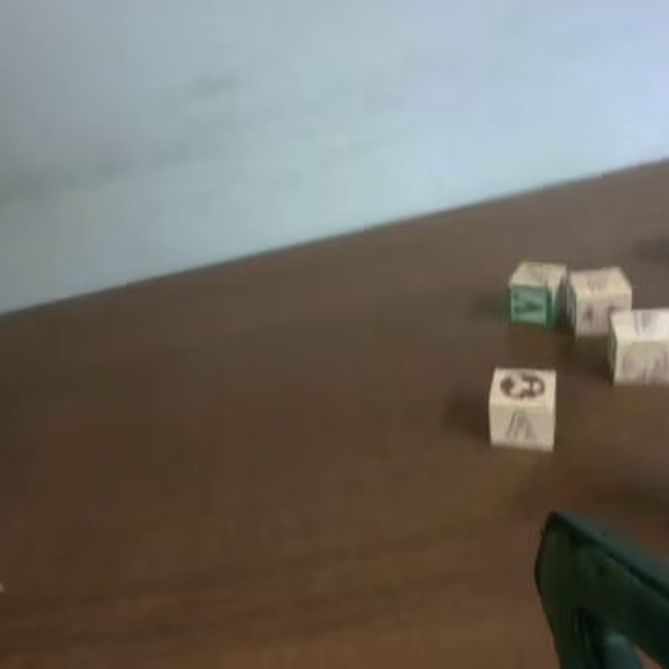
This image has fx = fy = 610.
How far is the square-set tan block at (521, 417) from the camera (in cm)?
32.1
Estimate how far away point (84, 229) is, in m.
0.627
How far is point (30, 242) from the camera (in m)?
0.636
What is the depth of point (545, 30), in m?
0.519
